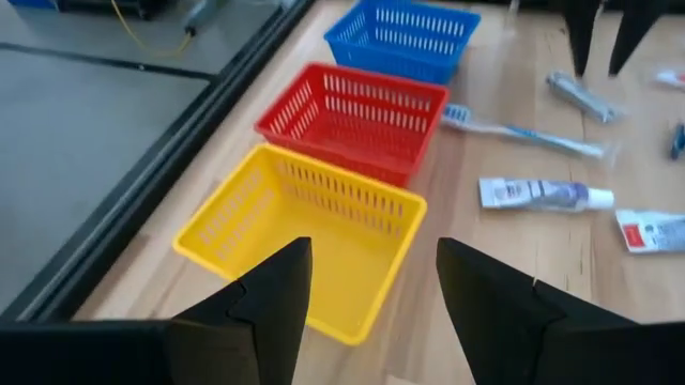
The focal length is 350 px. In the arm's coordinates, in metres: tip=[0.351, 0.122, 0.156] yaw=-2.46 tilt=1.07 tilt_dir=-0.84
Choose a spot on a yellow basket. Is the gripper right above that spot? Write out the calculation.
Yellow basket: pixel (289, 197)
Where the gripper would land: (384, 383)
Gap right in the image ≈ -0.077 m
Gap up in the image ≈ 0.155 m
Image right, in the arm's axes = (cos(yaw), sin(yaw)) = (cos(-2.46), sin(-2.46)) = (-0.777, -0.630)
Image up, in the arm's axes = (-sin(yaw), cos(yaw)) = (0.630, -0.777)
Move = gap right × image right + gap up × image up = -0.077 × (-0.777, -0.630) + 0.155 × (0.630, -0.777) = (0.157, -0.072) m
Goal = tip + move = (0.351, 0.122) + (0.157, -0.072) = (0.508, 0.050) m
Distance to move = √(0.157² + (-0.072)²) = 0.173 m
Lined up (within 0.02 m)? 0.173 ≥ 0.02, so no
